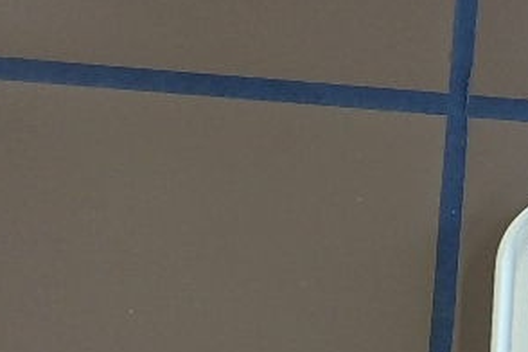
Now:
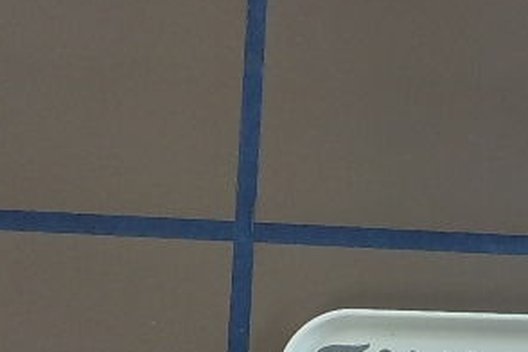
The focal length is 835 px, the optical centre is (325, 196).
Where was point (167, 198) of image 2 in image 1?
[376, 66]
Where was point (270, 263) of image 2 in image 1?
[485, 140]
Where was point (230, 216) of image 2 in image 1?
[444, 88]
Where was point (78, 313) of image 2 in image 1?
[280, 187]
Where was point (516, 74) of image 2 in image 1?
out of view
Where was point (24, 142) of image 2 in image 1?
[223, 0]
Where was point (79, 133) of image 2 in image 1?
out of view
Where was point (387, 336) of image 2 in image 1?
out of view
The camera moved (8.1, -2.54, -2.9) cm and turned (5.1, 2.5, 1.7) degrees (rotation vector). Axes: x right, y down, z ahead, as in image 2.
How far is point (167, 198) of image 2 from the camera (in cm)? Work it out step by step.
In image 1: (376, 66)
Lens distortion: small
Without the rotation = (376, 66) rotated by (-5.1, -2.5, -1.7) degrees = (336, 141)
Disparity in x = 336 - 167 = 169 px
Pixels from centre = 336 - 325 = 11 px
Depth = (focal length * move right - pixels from centre * move ahead) / disparity = (835 * 8.1 - 11 * (-2.9)) / 169 = (6763.5 - (-31.9)) / 169 = 6795.4 / 169 = 40.2 cm
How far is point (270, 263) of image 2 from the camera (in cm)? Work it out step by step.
In image 1: (485, 140)
Lens distortion: small
Without the rotation = (485, 140) rotated by (-5.1, -2.5, -1.7) degrees = (447, 210)
Disparity in x = 447 - 270 = 177 px
Pixels from centre = 447 - 325 = 122 px
Depth = (focal length * move right - pixels from centre * move ahead) / disparity = (835 * 8.1 - 122 * (-2.9)) / 177 = (6763.5 - (-353.8)) / 177 = 7117.3 / 177 = 40.2 cm
